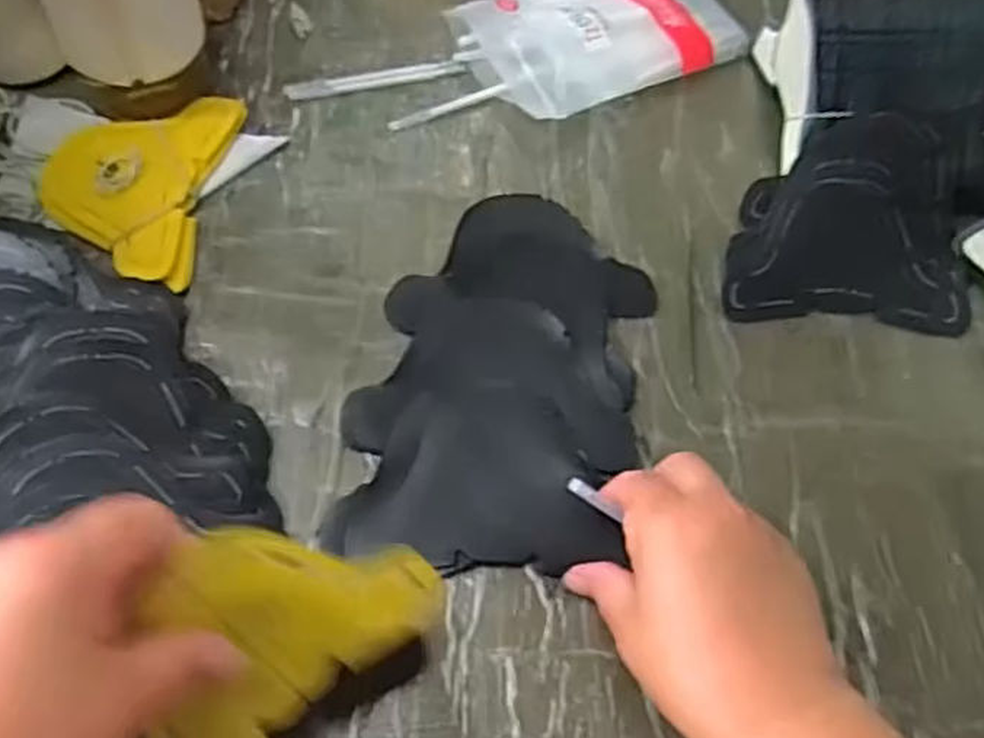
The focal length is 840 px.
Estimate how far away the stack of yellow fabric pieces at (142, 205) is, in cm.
47.9
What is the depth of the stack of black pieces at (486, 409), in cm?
42.8
